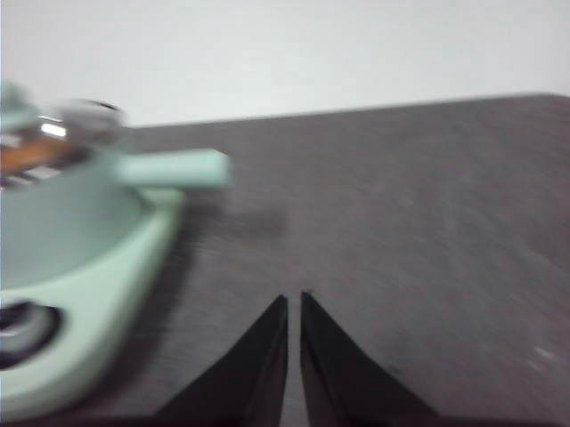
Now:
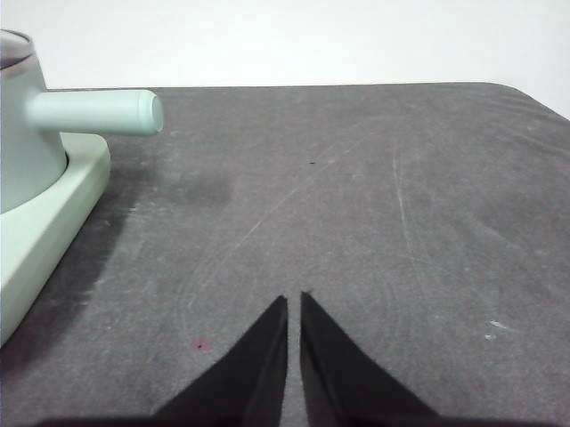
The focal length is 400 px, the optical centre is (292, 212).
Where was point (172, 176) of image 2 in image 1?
[235, 210]
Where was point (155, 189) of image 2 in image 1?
[220, 223]
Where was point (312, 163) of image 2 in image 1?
[362, 191]
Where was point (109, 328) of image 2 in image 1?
[186, 358]
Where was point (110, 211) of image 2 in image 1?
[182, 247]
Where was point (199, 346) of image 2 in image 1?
hidden
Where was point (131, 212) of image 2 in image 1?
[199, 247]
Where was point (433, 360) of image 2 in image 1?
[478, 390]
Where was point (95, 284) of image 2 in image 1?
[173, 317]
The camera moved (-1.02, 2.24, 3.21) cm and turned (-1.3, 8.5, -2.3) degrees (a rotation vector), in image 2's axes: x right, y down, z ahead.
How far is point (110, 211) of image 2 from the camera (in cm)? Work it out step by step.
In image 1: (182, 247)
Lens distortion: small
Without the rotation = (182, 247) rotated by (1.3, -8.5, 2.3) degrees = (114, 234)
Shift in y = 234 - 211 = 23 px
Pixels from centre = 234 - 212 = 22 px
Depth = (focal length * move down - pixels from centre * move ahead) / shift = (400 * 2.24 - 22 * 3.21) / 23 = (896 - 70.62) / 23 = 825.38 / 23 = 35.9 cm
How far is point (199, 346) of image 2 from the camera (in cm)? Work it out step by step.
In image 1: hidden, so can't triangulate
Depth ~ 24.8 cm
